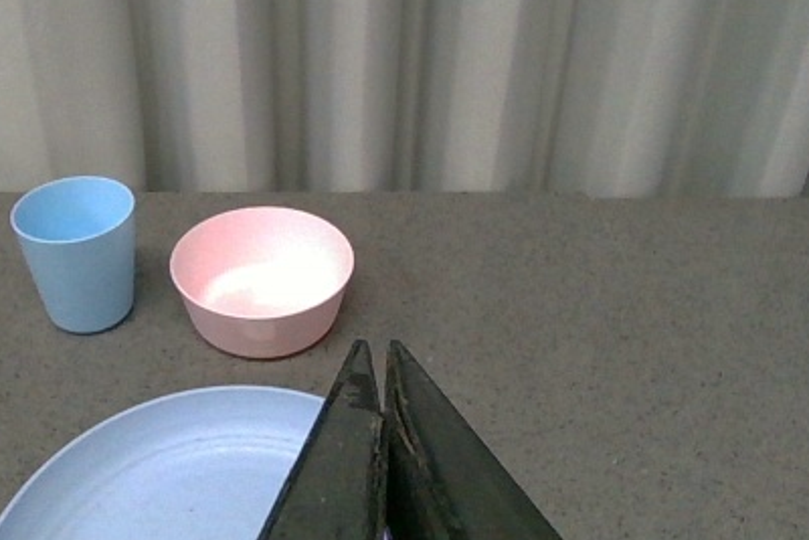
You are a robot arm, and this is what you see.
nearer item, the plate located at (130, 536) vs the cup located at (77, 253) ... the plate
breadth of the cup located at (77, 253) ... 0.068 m
